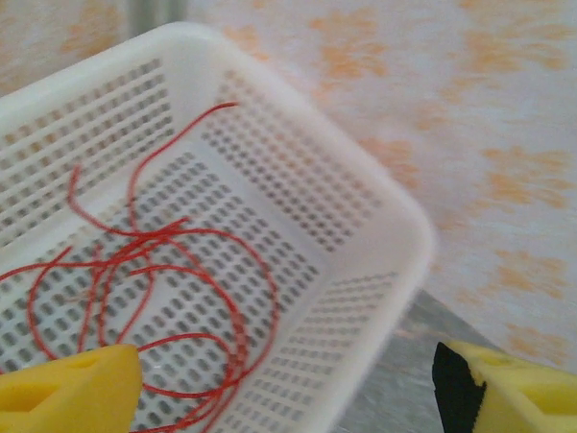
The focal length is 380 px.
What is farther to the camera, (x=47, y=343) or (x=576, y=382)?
(x=47, y=343)

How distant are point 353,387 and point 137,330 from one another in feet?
0.543

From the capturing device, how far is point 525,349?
35.8 cm

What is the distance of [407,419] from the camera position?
31.7 centimetres

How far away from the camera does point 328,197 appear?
0.314m

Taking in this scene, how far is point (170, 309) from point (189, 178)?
12.1 cm

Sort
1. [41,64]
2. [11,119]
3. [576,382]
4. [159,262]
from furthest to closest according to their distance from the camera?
[159,262], [41,64], [11,119], [576,382]

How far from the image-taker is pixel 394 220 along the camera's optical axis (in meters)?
0.285

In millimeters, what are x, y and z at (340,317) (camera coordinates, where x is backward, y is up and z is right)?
(-268, -72, 37)

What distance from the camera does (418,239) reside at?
272mm

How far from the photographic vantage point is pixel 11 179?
0.243 metres

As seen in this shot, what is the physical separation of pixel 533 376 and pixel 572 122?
0.642 ft

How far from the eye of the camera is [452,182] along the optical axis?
10.99 inches

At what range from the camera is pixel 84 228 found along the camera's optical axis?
299 millimetres

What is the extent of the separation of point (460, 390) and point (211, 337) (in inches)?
9.35

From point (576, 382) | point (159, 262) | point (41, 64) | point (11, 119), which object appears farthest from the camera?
point (159, 262)

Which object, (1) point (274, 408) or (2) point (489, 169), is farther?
(2) point (489, 169)

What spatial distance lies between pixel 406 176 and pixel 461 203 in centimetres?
4.5

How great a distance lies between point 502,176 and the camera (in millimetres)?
254

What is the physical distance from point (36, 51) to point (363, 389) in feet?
1.151

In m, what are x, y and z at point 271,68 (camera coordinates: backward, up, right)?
(-0.298, 0.116, -0.014)

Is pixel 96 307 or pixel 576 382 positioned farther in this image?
pixel 96 307

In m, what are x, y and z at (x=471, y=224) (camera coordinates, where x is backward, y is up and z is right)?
(-0.295, -0.006, 0.142)
